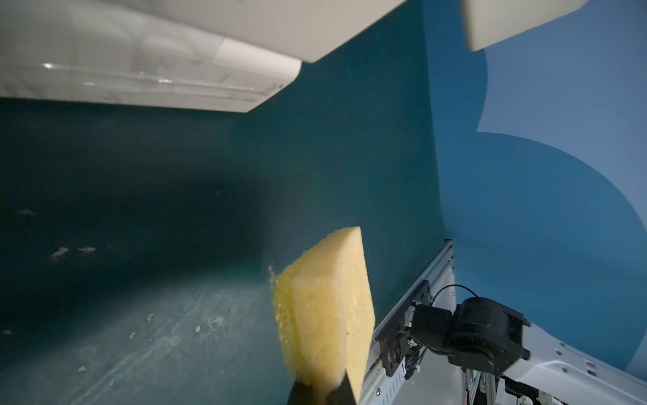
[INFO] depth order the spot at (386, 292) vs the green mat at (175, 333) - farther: the spot at (386, 292)
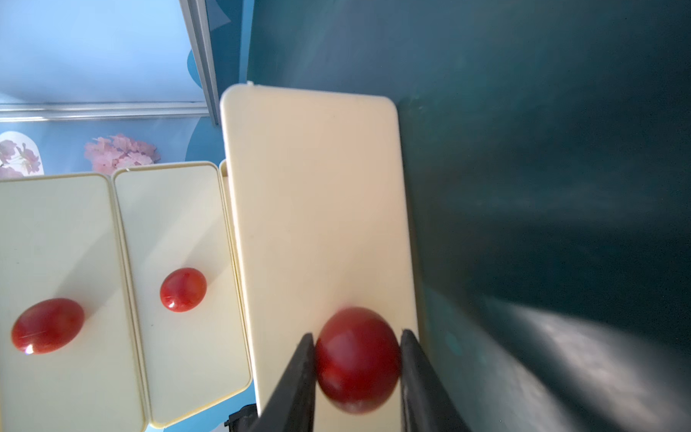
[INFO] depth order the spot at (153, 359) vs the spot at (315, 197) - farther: the spot at (153, 359)
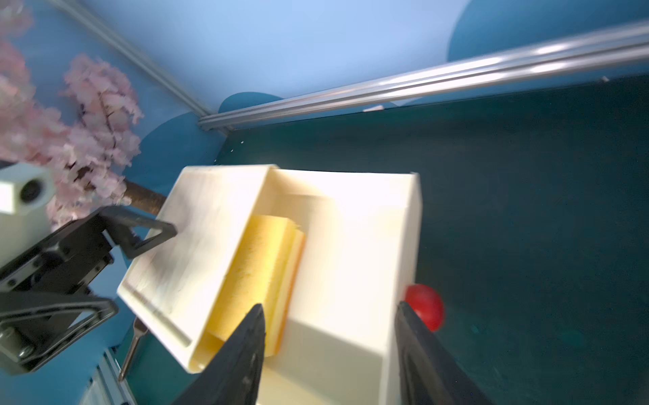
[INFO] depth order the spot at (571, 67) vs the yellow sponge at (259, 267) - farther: the spot at (571, 67)
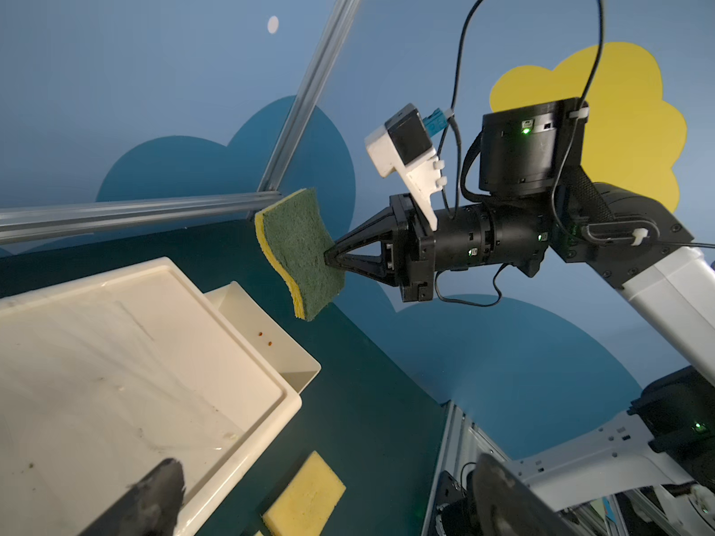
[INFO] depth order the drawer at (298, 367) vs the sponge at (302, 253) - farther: the drawer
